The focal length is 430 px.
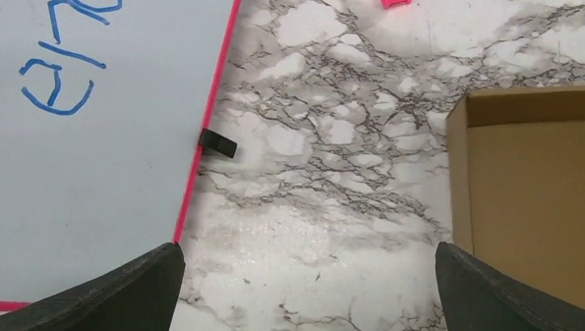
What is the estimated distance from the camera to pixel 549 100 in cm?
29.6

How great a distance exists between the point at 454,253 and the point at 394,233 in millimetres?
205

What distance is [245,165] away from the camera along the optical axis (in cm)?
34.9

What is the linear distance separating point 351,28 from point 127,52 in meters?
0.179

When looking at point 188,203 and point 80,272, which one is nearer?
point 80,272

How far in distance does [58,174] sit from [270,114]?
15.9 cm

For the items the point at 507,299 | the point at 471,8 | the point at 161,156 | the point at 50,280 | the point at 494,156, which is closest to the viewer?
the point at 507,299

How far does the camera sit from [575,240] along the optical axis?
31.0 centimetres

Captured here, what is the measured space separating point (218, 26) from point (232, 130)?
8.0 centimetres

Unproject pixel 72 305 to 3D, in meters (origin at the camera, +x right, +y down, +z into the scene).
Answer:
(-0.046, 0.030, 0.092)

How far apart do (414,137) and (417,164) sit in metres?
0.023

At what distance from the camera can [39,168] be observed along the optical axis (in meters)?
0.259

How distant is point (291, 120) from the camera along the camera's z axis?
354 millimetres

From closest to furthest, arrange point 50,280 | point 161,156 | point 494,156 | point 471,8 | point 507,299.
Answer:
point 507,299 < point 50,280 < point 161,156 < point 494,156 < point 471,8

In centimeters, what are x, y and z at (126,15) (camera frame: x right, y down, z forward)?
(-10.7, -9.7, 29.3)

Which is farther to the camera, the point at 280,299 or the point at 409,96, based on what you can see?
the point at 409,96

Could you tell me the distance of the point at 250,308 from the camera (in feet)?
1.065

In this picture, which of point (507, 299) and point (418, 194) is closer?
point (507, 299)

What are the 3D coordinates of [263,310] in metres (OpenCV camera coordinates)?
(-0.022, 0.112, 0.323)

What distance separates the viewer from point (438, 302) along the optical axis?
1.026ft

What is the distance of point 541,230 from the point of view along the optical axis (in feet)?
1.033

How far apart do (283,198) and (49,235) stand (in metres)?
0.159

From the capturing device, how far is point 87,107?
0.907 ft
